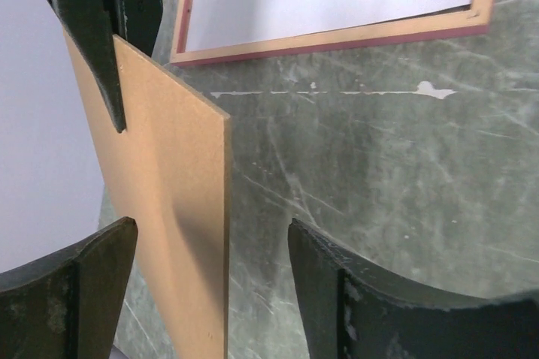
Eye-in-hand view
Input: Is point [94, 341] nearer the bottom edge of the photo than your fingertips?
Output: yes
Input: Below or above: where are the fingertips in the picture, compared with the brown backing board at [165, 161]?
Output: below
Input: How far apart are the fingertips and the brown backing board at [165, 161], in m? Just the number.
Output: 0.035
